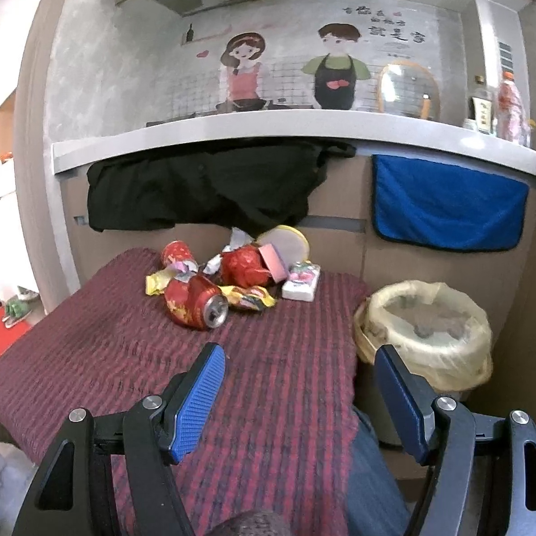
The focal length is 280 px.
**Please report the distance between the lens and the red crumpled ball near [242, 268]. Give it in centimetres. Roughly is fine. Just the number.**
46

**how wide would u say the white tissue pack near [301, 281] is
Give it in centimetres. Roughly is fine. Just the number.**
6

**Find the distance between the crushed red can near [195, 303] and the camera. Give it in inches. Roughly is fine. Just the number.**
15

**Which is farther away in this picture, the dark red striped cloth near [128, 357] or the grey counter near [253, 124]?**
grey counter

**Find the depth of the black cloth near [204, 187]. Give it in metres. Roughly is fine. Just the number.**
0.53

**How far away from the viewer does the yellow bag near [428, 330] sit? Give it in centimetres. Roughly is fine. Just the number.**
39

